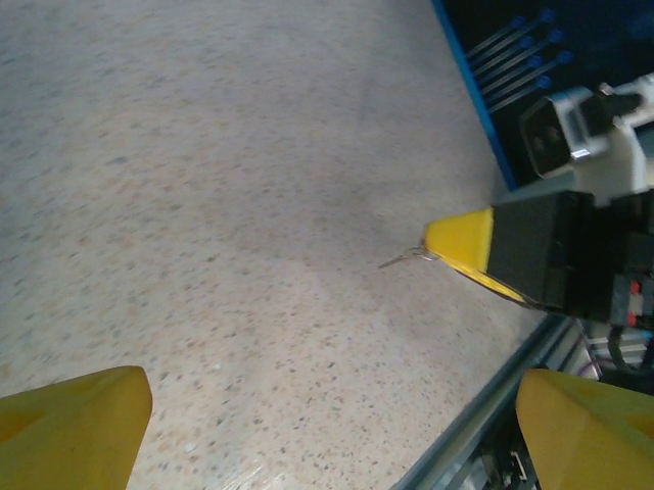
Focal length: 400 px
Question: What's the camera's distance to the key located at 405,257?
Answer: 0.378 m

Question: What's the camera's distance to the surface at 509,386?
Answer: 0.424 m

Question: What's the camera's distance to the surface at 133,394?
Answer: 0.087 m

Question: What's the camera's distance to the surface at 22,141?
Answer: 0.191 m

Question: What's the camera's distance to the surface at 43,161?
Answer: 0.194 m

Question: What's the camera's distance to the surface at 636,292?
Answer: 0.182 m

